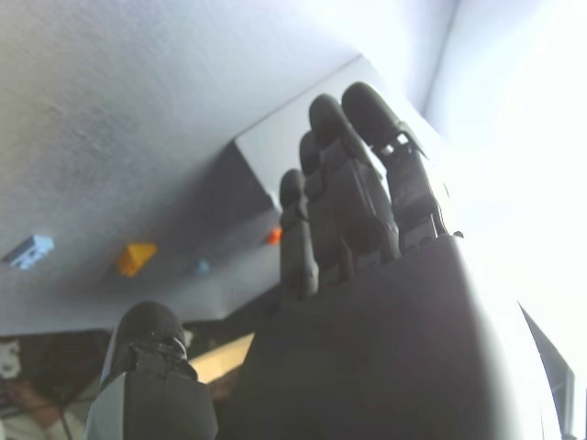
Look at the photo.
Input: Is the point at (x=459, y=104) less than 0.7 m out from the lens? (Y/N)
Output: Y
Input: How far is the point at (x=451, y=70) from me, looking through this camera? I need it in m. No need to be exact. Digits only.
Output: 0.35
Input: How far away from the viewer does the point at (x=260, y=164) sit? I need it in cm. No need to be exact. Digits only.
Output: 27
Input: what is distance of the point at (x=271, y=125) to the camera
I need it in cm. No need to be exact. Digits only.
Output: 27
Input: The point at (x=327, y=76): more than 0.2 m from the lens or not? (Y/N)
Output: Y
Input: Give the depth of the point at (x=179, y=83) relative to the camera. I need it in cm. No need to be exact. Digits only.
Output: 20
